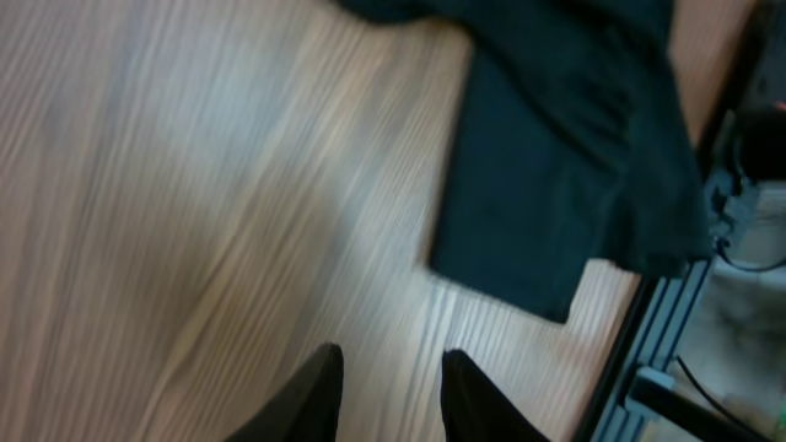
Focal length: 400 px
finger-to-dark cloth at (574,183) gap - 30.7 cm
